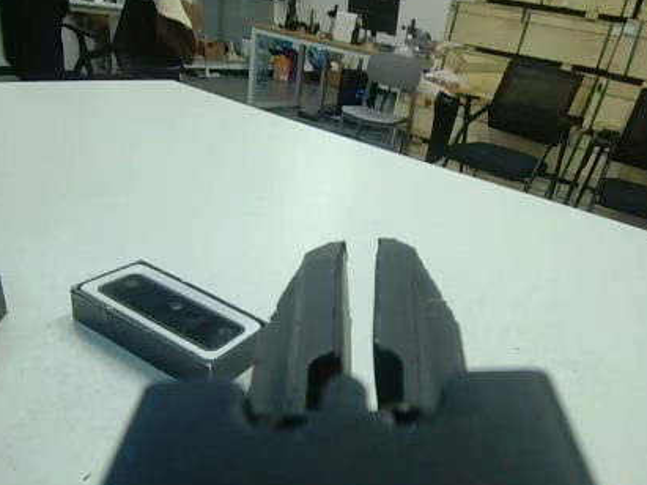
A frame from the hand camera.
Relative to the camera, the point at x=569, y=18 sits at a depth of 2624 millimeters.
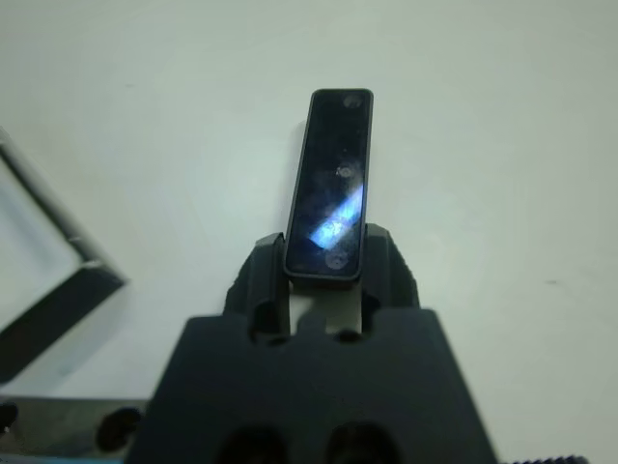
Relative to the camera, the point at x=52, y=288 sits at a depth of 85 millimeters.
